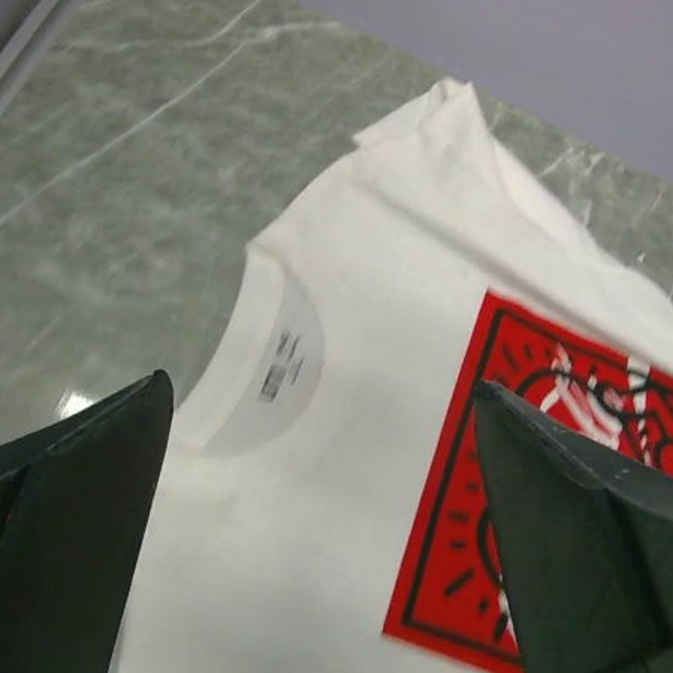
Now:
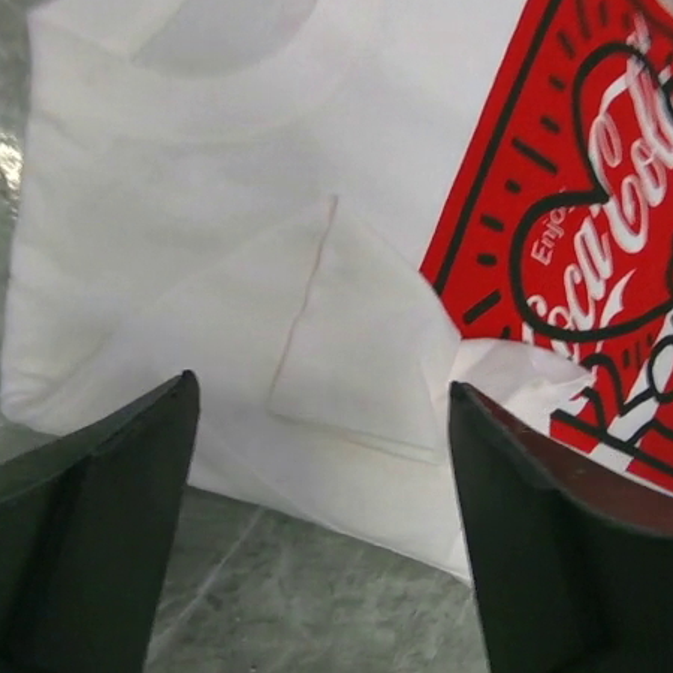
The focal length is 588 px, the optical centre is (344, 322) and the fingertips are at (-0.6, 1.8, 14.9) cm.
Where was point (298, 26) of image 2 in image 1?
[300, 414]
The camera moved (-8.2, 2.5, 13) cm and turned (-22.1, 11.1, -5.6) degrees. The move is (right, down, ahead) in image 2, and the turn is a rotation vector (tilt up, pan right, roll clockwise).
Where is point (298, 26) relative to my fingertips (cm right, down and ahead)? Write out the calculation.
Same point in image 1: (300, 414)
Lens distortion: small
Without the rotation = (300, 414) rotated by (22.1, -11.1, 5.6) degrees = (181, 172)
Disparity in y = 172 − 26 = 146 px
Pixels from centre = 172 − 322 = -150 px
Depth = (focal length × move down − pixels from centre × move ahead) ÷ disparity = (588 × 2.5 − (-150) × 13) ÷ 146 = (1470 − (-1950)) ÷ 146 = 3420 ÷ 146 = 23.4 cm
Right of the camera = (x − centre x) × depth ÷ focal length = (298 − 344) × 23.4 ÷ 588 = -1.8 cm
Down from the camera = (y − centre y) × depth ÷ focal length = (26 − 322) × 23.4 ÷ 588 = -11.8 cm
Offset = (right, down, depth) − fingertips = (-1.8, -11.8, 23.4) − (-0.6, 1.8, 14.9) = (-1.2, -13.6, 8.5) cm
Would closing now pinch that exact spot? no
